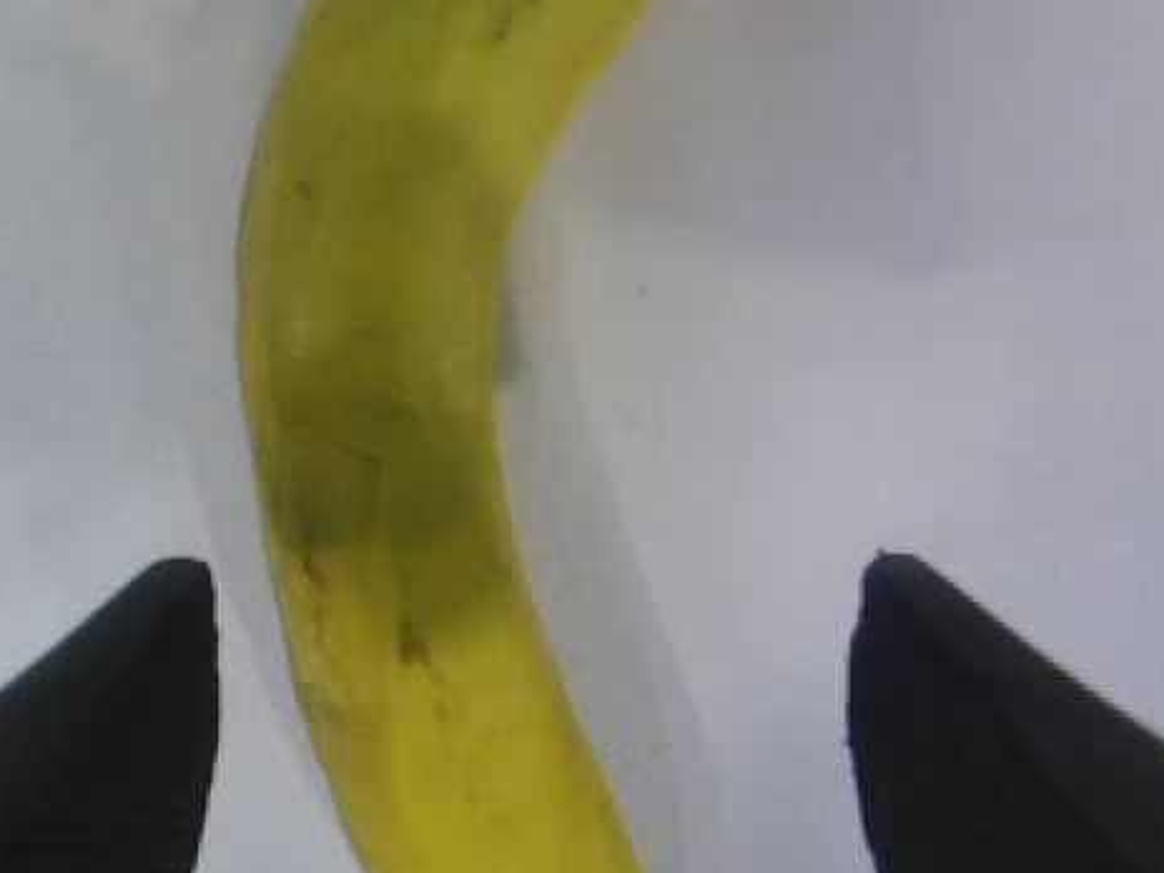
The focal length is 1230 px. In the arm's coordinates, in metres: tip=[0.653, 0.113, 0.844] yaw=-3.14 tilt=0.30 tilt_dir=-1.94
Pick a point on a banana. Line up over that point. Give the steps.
Banana: pixel (452, 41)
Going straight down, the gripper lands at: (505, 565)
Gap right in the picture ≈ -0.007 m
Gap up in the picture ≈ 0.061 m
Picture right, in the arm's axes = (cos(yaw), sin(yaw)) = (cos(-3.14), sin(-3.14)) = (-1.000, -0.002)
Picture up, in the arm's axes = (-sin(yaw), cos(yaw)) = (0.002, -1.000)
Move = gap right × picture right + gap up × picture up = -0.007 × (-1.000, -0.002) + 0.061 × (0.002, -1.000) = (0.007, -0.061) m
New position = tip + move = (0.653, 0.113) + (0.007, -0.061) = (0.660, 0.052) m
Length of the move = √(0.007² + (-0.061)²) = 0.061 m
Lined up before the move (within 0.02 m)? 0.061 ≥ 0.02, so no
